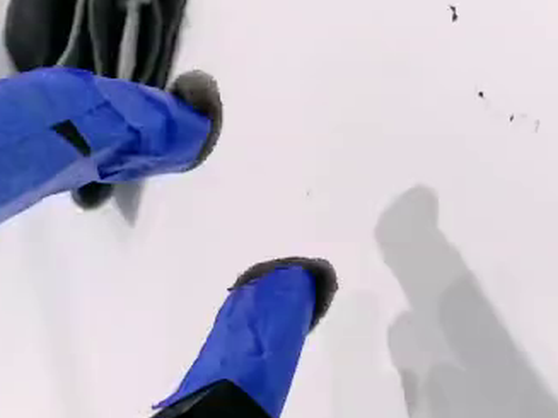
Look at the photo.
<question>Can you tell if pixel <379, 125> is closer to the camera than pixel <531, 164>?</question>
<answer>no</answer>
<question>Could you check which is nearer to the camera, pixel <326, 137> or pixel <249, 195>?</question>
<answer>pixel <326, 137></answer>
<question>Any idea how far pixel <249, 195> is from pixel <531, 164> (metres)?</question>
<answer>roughly 0.105 metres</answer>
<question>How far does pixel <519, 149> sit from pixel <326, 137> (metres)?</question>
<answer>roughly 0.065 metres</answer>
